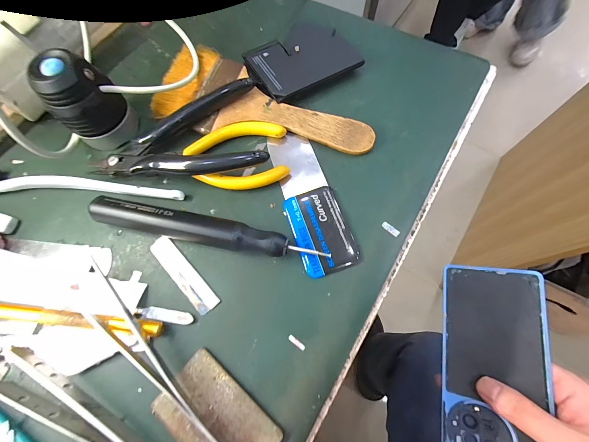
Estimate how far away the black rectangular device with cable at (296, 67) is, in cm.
21.3
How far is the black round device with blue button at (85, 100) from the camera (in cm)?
17.6
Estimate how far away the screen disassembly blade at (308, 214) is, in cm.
17.8
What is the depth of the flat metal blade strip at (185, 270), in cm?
16.4
